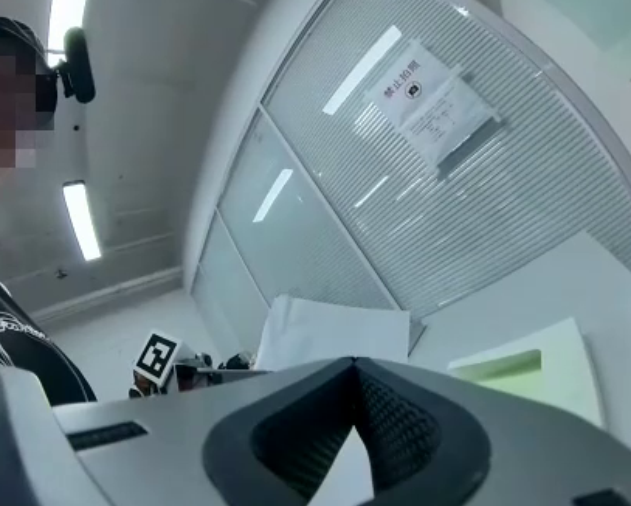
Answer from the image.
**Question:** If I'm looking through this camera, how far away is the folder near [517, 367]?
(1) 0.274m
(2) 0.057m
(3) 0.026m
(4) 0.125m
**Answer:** 1

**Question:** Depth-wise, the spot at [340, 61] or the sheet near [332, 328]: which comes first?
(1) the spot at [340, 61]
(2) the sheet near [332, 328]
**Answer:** 2

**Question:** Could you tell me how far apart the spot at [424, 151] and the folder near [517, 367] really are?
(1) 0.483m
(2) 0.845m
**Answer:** 2

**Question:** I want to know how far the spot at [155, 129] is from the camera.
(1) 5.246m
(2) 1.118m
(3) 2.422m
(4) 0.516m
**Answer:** 3

